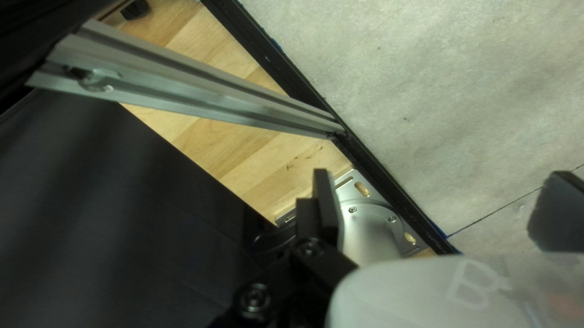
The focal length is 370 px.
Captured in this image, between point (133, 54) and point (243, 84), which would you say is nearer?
point (133, 54)

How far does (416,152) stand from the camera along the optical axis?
1.410ft

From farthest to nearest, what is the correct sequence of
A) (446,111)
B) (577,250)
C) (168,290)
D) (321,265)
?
(168,290) → (446,111) → (577,250) → (321,265)

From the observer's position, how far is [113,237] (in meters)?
0.412

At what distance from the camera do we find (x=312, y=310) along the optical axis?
0.109m

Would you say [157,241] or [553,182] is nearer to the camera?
[553,182]

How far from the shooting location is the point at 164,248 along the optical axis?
0.461 meters

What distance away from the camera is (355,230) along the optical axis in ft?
1.441

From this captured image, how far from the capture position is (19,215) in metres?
0.346

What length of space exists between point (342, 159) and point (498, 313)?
1.192ft

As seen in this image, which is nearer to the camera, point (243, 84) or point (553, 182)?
point (553, 182)

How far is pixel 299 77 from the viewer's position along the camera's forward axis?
0.359m

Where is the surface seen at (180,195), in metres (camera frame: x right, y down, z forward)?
(-0.148, 0.041, 0.482)

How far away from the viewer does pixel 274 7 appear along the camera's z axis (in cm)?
32.6

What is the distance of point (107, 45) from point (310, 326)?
0.122m

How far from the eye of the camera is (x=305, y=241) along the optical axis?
11.0 centimetres

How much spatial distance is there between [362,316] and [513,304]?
0.094 feet

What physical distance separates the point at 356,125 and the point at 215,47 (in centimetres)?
16.7

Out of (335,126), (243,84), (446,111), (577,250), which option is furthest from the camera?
(446,111)

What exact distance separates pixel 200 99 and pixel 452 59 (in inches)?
11.17

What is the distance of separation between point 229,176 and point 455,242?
33.3 centimetres

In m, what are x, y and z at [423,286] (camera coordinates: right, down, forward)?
(0.027, 0.025, 0.076)

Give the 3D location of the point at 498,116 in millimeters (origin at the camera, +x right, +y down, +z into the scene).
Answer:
(223, -51, 409)
